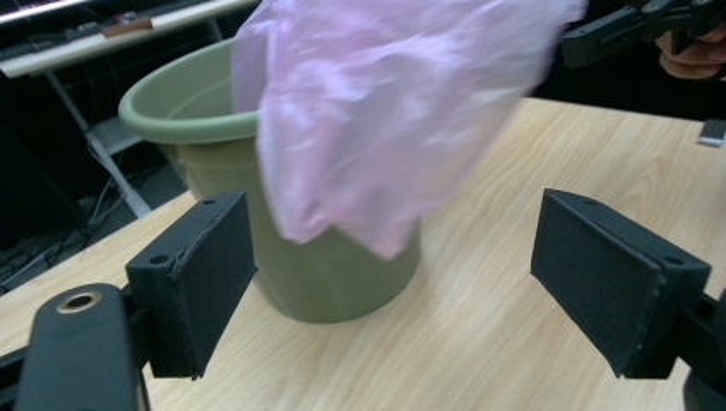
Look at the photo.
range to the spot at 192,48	193 cm
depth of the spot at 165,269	6 cm
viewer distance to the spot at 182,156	21 cm
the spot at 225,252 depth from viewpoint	8 cm
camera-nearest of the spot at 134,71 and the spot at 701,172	the spot at 701,172
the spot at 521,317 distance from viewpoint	29 cm
